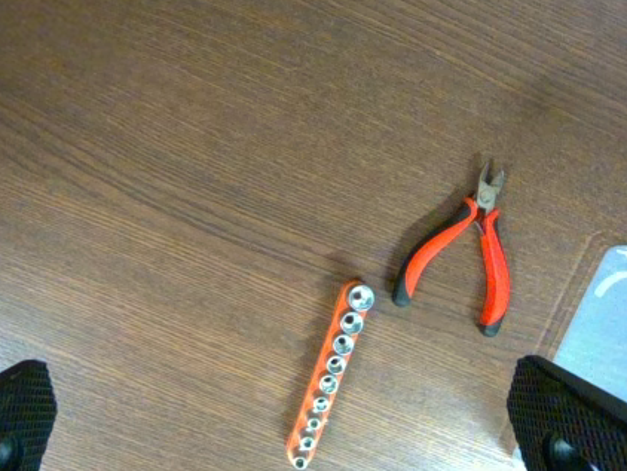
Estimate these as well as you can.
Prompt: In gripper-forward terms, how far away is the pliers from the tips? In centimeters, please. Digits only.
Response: 21.2

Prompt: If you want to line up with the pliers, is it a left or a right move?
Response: right

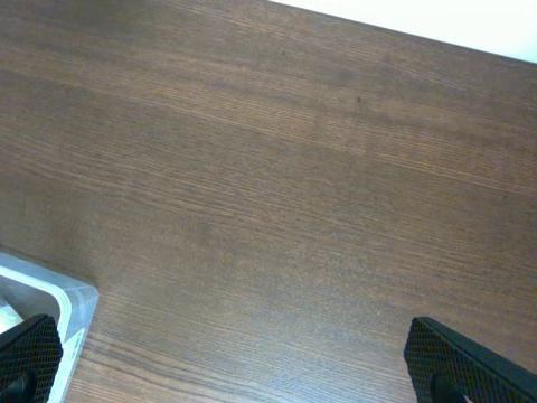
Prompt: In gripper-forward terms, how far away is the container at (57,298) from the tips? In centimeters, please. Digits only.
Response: 13.9

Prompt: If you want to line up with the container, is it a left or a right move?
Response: left

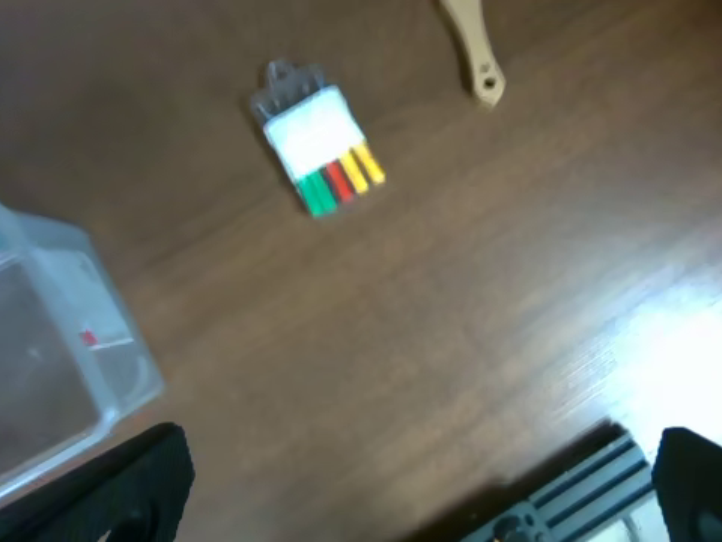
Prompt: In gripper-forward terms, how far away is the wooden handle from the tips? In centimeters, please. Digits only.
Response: 37.6

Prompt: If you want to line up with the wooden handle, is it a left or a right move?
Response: right

